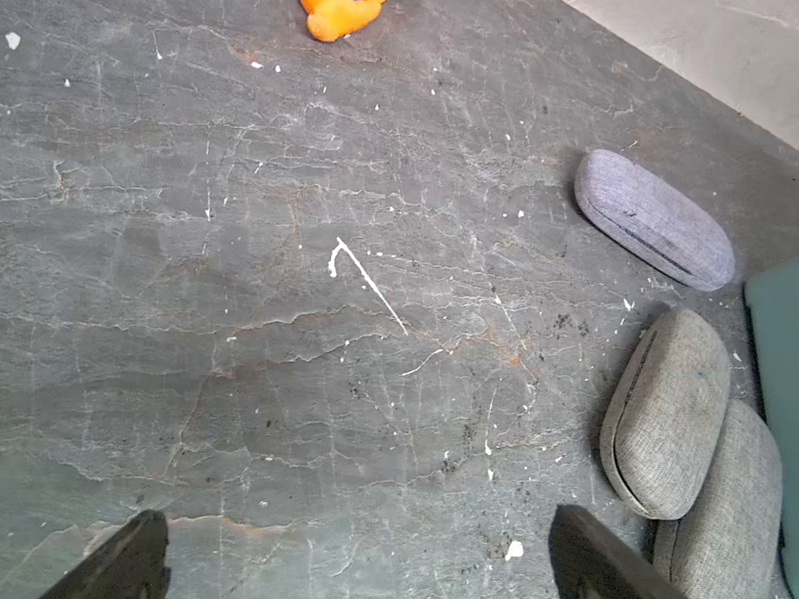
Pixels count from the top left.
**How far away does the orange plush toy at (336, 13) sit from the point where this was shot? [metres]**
0.288 metres

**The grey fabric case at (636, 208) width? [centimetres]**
5.9 centimetres

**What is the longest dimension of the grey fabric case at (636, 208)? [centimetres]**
15.6 centimetres

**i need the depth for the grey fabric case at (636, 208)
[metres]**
0.313 metres

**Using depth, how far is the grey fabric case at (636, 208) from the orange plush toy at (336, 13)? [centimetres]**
26.1 centimetres

